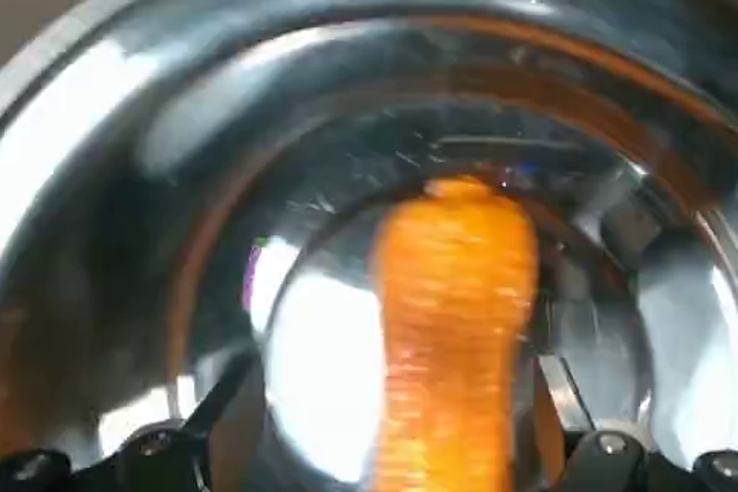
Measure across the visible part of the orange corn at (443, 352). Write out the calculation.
Physical size: about 3.8 cm
Edges: (383, 351), (517, 354)
Apparent size = sqrt((517 - 383)^2 + (354 - 351)^2) = 134 px
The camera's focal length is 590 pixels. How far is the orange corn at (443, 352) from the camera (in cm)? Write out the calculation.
Depth = focal length * physical size / apparent size = 590 * 3.8 / 134 = 16.7 cm
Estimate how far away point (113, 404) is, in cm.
17.9
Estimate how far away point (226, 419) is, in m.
0.117
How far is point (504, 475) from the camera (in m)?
0.170
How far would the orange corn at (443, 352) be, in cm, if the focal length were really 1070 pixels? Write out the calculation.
Depth = focal length * physical size / apparent size = 1070 * 3.8 / 134 = 30.3 cm
